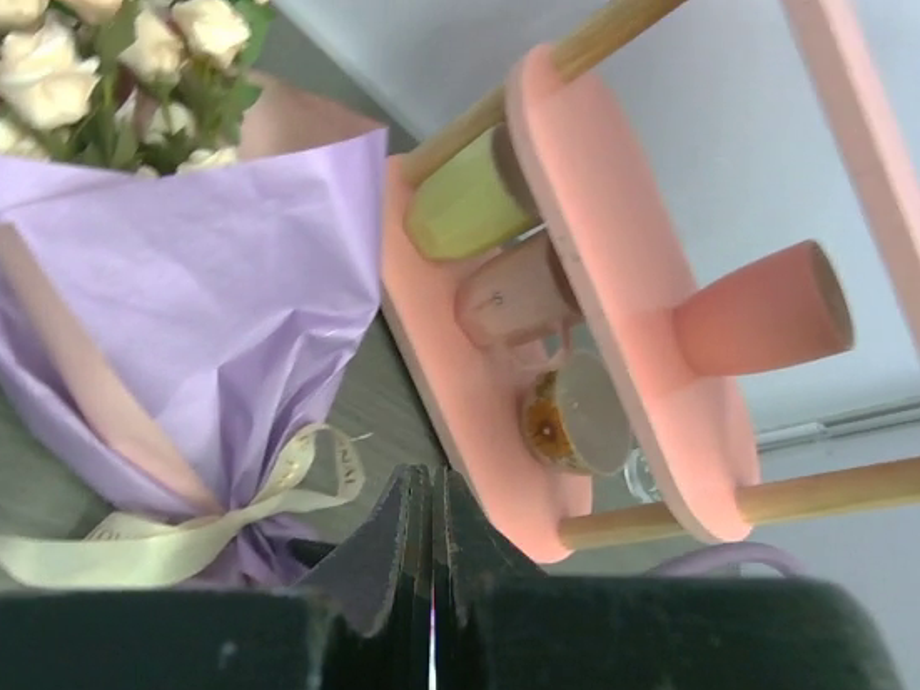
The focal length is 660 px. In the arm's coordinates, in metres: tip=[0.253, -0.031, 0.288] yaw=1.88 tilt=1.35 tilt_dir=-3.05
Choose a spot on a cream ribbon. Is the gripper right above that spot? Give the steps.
Cream ribbon: pixel (132, 550)
Where the gripper would land: (76, 578)
Gap right in the image ≈ 0.017 m
Gap up in the image ≈ 0.013 m
Image right, in the arm's axes = (cos(yaw), sin(yaw)) = (cos(1.88), sin(1.88)) = (-0.304, 0.953)
Image up, in the arm's axes = (-sin(yaw), cos(yaw)) = (-0.953, -0.304)
Move = gap right × image right + gap up × image up = 0.017 × (-0.304, 0.953) + 0.013 × (-0.953, -0.304) = (-0.018, 0.012) m
Target = tip + move = (0.253, -0.031) + (-0.018, 0.012) = (0.235, -0.019) m
Distance to move = √((-0.018)² + 0.012²) = 0.022 m
Lined up (within 0.02 m)? 0.022 ≥ 0.02, so no
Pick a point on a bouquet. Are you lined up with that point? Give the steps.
Bouquet: pixel (144, 221)
Where the gripper would land: (76, 578)
Gap right in the image ≈ -0.021 m (measured in the arm's xy plane; from this camera angle, the point appears right of the landing spot)
Gap up in the image ≈ 0.159 m
Image right, in the arm's axes = (cos(yaw), sin(yaw)) = (cos(1.88), sin(1.88)) = (-0.304, 0.953)
Image up, in the arm's axes = (-sin(yaw), cos(yaw)) = (-0.953, -0.304)
Move = gap right × image right + gap up × image up = -0.021 × (-0.304, 0.953) + 0.159 × (-0.953, -0.304) = (-0.145, -0.068) m
Target = tip + move = (0.253, -0.031) + (-0.145, -0.068) = (0.108, -0.099) m
Distance to move = √((-0.145)² + (-0.068)²) = 0.160 m
Lined up (within 0.02 m)? 0.160 ≥ 0.02, so no
